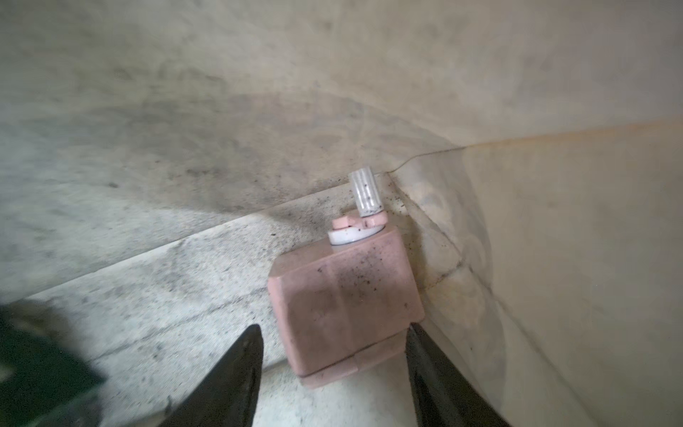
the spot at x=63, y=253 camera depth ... 12 cm
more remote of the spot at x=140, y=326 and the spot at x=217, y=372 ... the spot at x=140, y=326
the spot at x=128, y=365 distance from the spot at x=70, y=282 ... 5 cm
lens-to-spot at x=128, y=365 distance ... 14 cm
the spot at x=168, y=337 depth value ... 14 cm
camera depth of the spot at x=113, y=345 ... 14 cm
